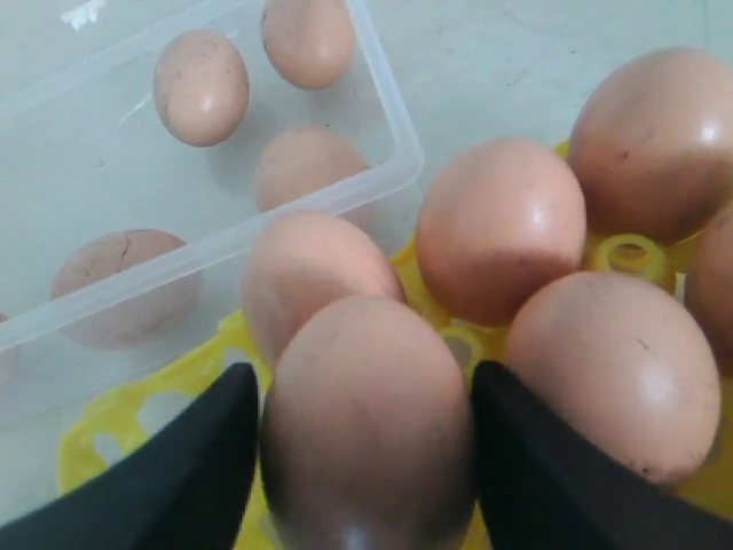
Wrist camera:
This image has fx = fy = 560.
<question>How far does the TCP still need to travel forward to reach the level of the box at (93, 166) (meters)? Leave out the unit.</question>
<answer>0.211</answer>
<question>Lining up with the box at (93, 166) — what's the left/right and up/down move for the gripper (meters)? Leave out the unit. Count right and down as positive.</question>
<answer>(-0.147, -0.006)</answer>
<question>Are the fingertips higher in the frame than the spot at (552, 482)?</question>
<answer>yes</answer>
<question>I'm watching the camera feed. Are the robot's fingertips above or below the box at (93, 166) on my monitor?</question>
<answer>below</answer>
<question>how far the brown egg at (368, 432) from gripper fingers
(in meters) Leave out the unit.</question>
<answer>0.032</answer>
